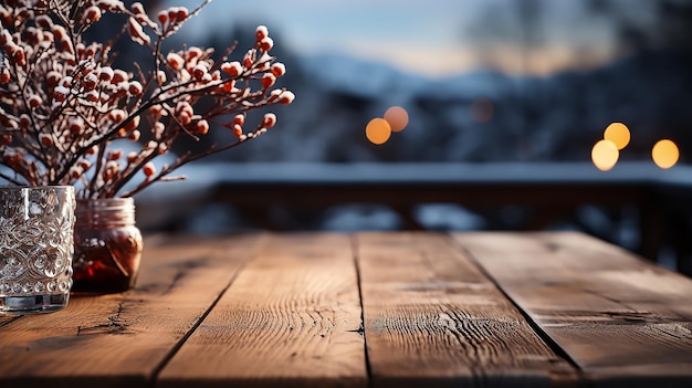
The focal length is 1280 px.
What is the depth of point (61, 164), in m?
1.38
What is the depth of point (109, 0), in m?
1.31
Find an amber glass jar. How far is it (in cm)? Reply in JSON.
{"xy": [105, 245], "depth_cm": 139.5}
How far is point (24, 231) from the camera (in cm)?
124.9
